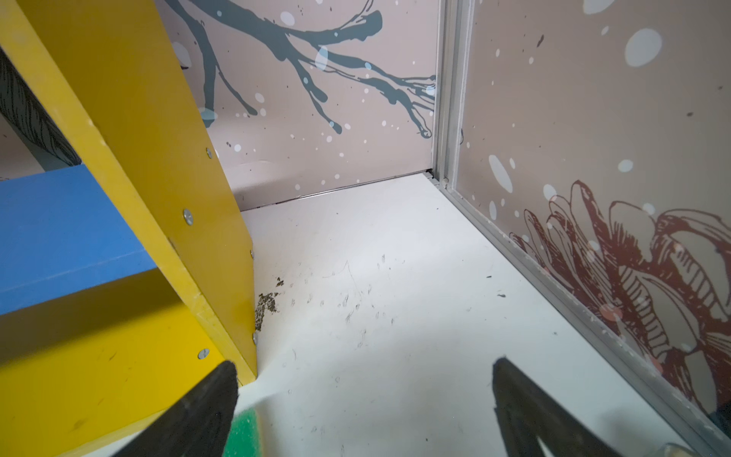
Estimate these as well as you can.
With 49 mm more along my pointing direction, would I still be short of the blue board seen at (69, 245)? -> Yes
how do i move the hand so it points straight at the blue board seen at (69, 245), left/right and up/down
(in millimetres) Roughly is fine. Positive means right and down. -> [-168, -12]
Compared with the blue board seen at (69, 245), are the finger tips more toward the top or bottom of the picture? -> Bottom
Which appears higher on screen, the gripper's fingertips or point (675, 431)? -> The gripper's fingertips
